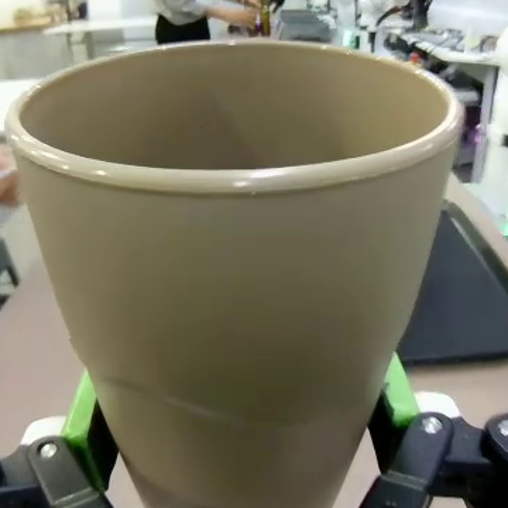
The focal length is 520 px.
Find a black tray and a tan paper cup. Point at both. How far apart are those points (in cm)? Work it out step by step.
Black tray: at (474, 315), depth: about 46.2 cm
Tan paper cup: at (233, 198), depth: about 5.8 cm
Gap across the image: about 29.4 cm
Depth gap = 46.2 - 5.8 = 40.4 cm
Total distance = sqrt(gap across the image^2 + depth gap^2) = sqrt(29.4^2 + 40.4^2) = 50.0 cm
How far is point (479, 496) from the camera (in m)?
0.083
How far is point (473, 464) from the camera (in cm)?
8.0
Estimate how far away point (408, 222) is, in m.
0.067
